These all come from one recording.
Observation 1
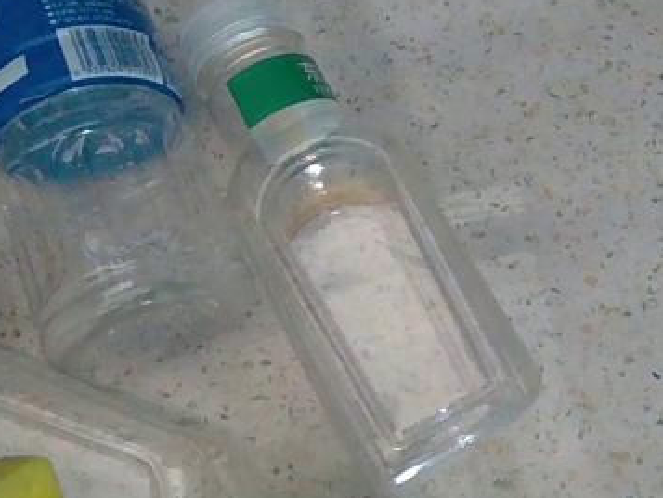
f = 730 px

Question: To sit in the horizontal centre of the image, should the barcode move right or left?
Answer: right

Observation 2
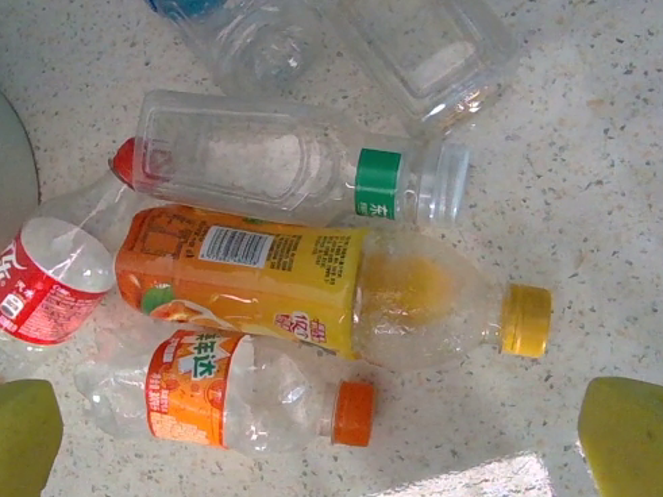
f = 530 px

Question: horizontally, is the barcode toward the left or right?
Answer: left

